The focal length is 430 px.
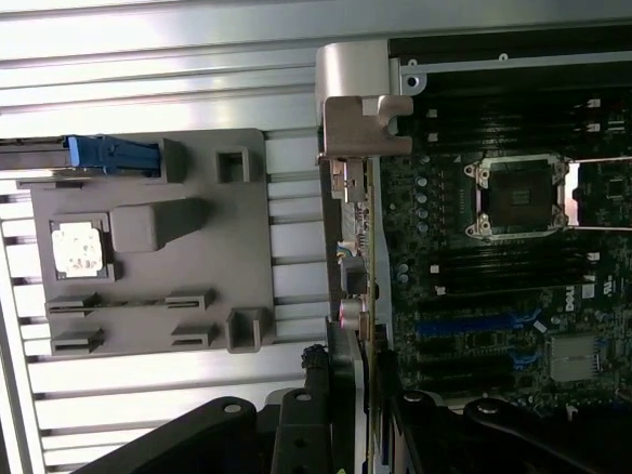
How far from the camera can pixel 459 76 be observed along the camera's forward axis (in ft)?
0.805

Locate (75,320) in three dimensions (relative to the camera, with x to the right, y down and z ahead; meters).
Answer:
(-0.231, 0.081, 0.411)

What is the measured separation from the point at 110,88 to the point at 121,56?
30mm

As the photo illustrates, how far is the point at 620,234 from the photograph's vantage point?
0.393 metres

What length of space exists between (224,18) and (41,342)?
359 millimetres

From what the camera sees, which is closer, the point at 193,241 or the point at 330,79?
the point at 330,79

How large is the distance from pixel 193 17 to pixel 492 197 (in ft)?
1.038

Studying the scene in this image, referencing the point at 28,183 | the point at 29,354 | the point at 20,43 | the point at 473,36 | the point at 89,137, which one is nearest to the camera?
the point at 473,36

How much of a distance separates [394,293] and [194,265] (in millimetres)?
192

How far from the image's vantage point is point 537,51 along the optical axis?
22.7 cm

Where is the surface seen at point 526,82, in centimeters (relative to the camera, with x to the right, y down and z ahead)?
(15.8, -11.6, 31.5)

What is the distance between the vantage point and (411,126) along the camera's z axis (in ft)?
1.234

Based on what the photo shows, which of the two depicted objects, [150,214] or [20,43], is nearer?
[150,214]

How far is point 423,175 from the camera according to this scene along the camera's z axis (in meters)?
0.383

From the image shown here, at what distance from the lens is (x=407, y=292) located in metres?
0.399

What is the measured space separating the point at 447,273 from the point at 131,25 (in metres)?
0.365

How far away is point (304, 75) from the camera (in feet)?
1.285

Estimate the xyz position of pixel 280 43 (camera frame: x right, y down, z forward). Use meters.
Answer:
(-0.032, -0.176, 0.388)

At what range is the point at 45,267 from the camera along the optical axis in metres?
0.404

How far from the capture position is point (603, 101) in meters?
0.364

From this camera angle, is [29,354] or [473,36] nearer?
[473,36]

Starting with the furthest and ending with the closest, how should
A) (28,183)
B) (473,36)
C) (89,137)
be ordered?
(28,183), (89,137), (473,36)

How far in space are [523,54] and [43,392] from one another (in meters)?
0.510
